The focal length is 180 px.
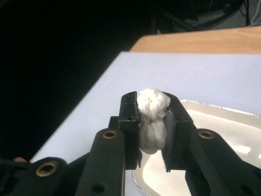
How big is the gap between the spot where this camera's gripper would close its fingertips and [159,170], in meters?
0.18

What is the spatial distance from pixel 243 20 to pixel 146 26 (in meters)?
0.69

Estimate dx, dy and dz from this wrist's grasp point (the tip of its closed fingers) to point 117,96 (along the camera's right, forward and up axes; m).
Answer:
(-0.040, 0.324, 0.013)

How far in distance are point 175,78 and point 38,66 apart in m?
0.73

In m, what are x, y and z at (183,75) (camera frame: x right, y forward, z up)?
(0.105, 0.350, 0.044)

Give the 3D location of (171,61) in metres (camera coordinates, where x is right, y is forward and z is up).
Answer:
(0.093, 0.400, 0.082)

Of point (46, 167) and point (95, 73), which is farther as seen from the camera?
point (95, 73)

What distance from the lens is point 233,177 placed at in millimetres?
51

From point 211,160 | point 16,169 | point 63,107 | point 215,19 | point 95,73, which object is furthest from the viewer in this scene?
point 215,19

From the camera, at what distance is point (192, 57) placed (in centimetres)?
36.8

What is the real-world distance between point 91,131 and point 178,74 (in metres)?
0.23

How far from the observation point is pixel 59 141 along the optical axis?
1.495 ft

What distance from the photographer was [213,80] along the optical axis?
30.4 cm

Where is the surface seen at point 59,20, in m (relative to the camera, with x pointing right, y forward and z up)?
(-0.363, 0.905, 0.401)

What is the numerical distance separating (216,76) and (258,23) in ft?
3.85

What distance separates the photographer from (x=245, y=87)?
26.3cm

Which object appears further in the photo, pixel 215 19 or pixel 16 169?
pixel 215 19

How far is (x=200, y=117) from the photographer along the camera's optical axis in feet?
0.89

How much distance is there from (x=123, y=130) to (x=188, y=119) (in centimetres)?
2.9

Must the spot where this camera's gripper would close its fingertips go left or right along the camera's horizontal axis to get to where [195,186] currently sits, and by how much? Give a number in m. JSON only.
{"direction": "right", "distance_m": 0.017}

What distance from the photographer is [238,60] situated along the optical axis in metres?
0.30

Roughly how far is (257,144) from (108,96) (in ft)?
1.09

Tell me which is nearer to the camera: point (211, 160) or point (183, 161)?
point (211, 160)

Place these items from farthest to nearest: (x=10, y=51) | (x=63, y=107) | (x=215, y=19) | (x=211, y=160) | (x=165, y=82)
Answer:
(x=215, y=19) > (x=63, y=107) > (x=10, y=51) > (x=165, y=82) > (x=211, y=160)

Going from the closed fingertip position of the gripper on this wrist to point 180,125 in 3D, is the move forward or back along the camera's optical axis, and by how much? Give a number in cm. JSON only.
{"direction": "back", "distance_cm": 3.6}

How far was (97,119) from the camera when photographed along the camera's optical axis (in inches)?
16.63

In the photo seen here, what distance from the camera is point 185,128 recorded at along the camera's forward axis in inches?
3.01
